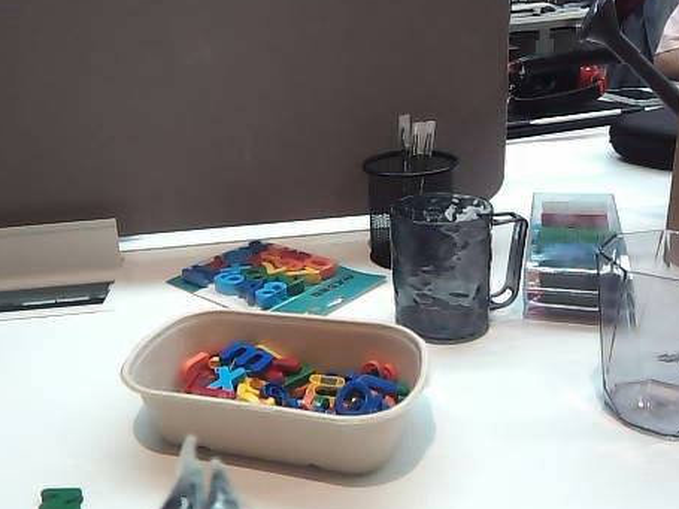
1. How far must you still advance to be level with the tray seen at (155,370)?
Something like 26.8 centimetres.
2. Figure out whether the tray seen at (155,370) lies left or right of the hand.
For the tray seen at (155,370), it's left.
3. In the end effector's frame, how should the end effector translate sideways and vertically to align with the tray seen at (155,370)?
Go 7.1 centimetres left and 24.2 centimetres down.
